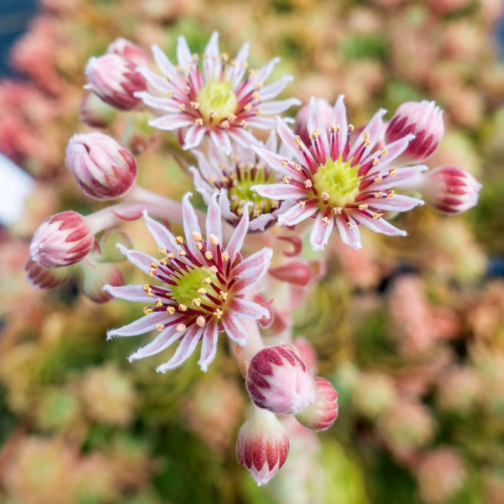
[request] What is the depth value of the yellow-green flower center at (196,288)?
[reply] It's roughly 10.3 cm from the lens.
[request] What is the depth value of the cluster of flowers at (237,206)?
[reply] It's roughly 10.5 cm from the lens.
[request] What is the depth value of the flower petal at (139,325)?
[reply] It's roughly 9.9 cm from the lens.
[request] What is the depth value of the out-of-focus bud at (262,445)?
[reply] It's roughly 9.7 cm from the lens.
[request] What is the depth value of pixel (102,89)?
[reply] It's roughly 10.7 cm from the lens.
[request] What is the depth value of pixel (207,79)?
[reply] It's roughly 11.5 cm from the lens.
